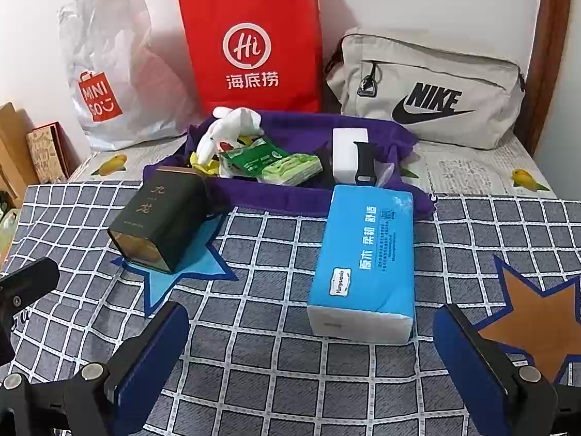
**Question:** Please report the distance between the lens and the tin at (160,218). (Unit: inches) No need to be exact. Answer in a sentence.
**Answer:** In this image, the depth of the tin at (160,218) is roughly 13 inches.

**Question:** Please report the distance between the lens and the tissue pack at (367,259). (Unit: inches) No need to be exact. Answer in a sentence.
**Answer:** In this image, the depth of the tissue pack at (367,259) is roughly 11 inches.

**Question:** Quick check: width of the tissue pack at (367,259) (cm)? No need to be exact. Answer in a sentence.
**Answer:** The true width of the tissue pack at (367,259) is 9 centimeters.

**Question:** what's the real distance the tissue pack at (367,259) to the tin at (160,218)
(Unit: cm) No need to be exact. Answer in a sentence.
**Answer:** distance from the tissue pack at (367,259) to the tin at (160,218) is roughly 22 centimeters

